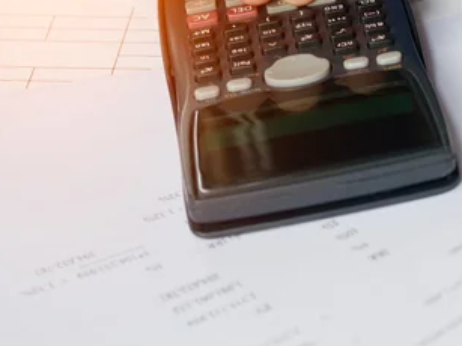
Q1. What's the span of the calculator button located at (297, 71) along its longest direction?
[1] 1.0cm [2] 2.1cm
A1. 2

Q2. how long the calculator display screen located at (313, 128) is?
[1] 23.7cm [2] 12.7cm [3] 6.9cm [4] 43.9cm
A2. 3

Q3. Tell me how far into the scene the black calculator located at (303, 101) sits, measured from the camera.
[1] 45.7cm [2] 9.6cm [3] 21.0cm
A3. 1

